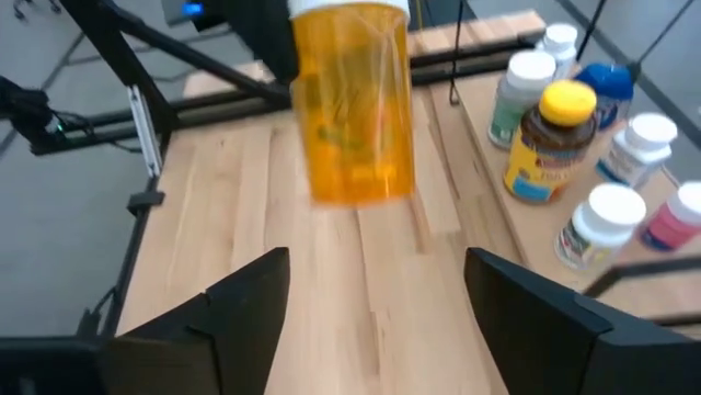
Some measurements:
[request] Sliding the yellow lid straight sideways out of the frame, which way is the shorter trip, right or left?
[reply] right
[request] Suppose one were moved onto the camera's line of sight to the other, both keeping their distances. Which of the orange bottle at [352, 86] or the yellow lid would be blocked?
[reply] the yellow lid
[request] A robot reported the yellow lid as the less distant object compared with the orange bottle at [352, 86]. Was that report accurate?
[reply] no
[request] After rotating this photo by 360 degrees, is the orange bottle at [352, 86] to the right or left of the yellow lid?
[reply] left
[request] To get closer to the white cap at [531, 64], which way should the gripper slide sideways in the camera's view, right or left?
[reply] right
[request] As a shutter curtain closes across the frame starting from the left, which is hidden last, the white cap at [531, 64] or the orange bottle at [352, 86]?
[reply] the white cap
